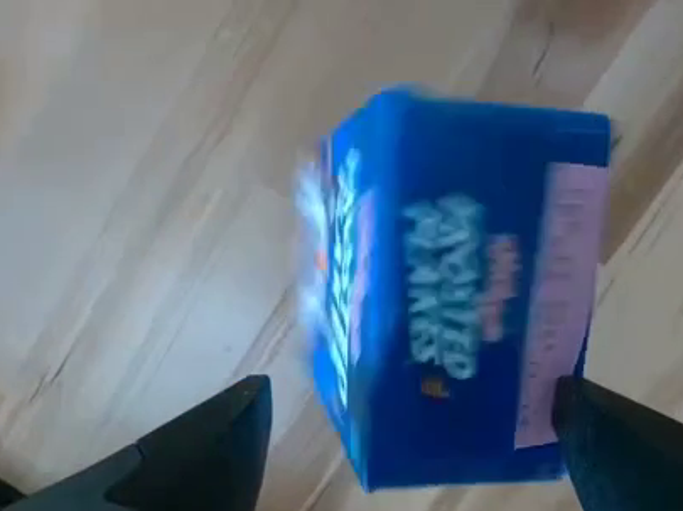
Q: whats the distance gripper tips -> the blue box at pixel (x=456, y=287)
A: about 2.7 cm
